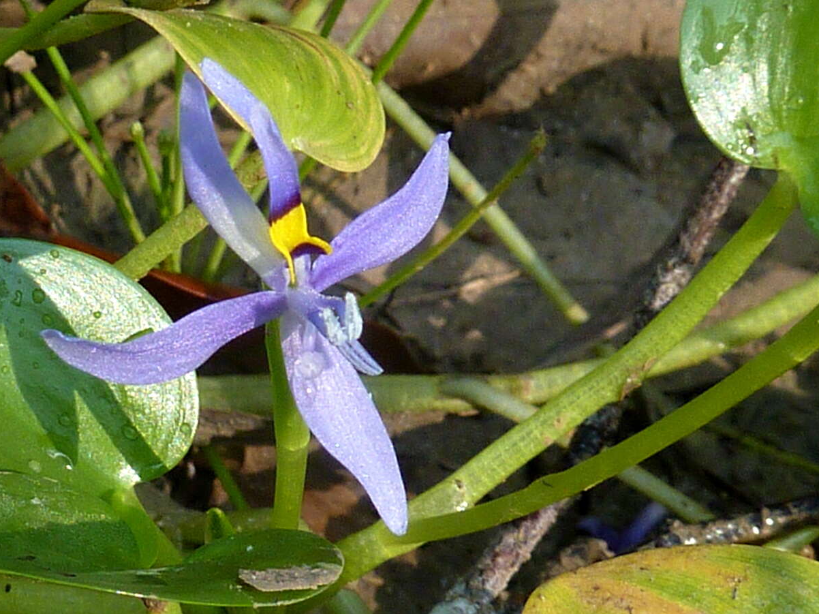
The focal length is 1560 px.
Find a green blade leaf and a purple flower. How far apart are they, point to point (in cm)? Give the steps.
Green blade leaf: pixel (207, 572), depth ≈ 10.5 cm
Purple flower: pixel (290, 288), depth ≈ 10.3 cm
Offset in the image plane ≈ 2.0 cm
Depth offset = 10.5 − 10.3 = 0.2 cm
Distance = √(offset in the image plane² + depth offset²) = √(2.0² + 0.2²) = 2.0 cm
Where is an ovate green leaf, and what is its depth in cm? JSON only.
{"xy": [14, 373], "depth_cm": 11.8}
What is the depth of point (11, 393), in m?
0.12
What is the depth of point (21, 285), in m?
0.12
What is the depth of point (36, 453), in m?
0.12
